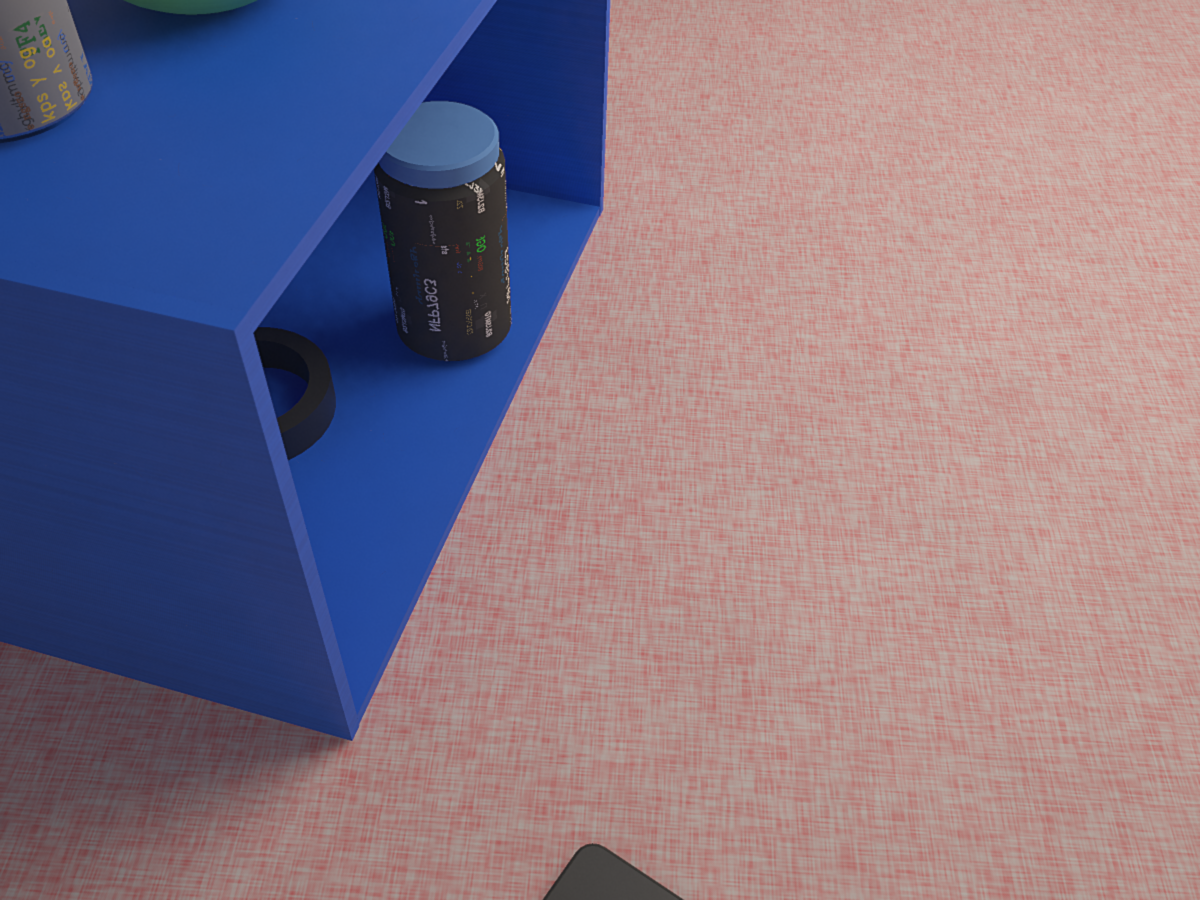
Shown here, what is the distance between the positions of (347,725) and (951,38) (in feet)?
2.81

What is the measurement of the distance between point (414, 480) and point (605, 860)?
253mm

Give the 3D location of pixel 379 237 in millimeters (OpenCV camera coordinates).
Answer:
(-161, -155, 821)

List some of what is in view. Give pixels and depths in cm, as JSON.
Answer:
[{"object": "jar", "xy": [446, 232], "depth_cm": 65.2}]

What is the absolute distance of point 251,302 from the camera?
370 mm

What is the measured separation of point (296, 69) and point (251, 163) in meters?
0.07

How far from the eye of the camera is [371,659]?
58.6 cm

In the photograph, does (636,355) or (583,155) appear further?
(583,155)

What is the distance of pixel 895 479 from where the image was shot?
27.16 inches

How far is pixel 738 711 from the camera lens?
581 millimetres

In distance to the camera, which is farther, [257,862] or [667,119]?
[667,119]

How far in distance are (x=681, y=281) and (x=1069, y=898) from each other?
1.528 ft

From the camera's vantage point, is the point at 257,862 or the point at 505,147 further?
the point at 505,147

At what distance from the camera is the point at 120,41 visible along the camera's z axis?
479 millimetres

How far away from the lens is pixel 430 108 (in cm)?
66.3

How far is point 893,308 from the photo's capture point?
79.7 centimetres

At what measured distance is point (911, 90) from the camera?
99.4 centimetres

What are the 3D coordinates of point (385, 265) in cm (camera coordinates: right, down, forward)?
(-15.2, -13.1, 80.0)
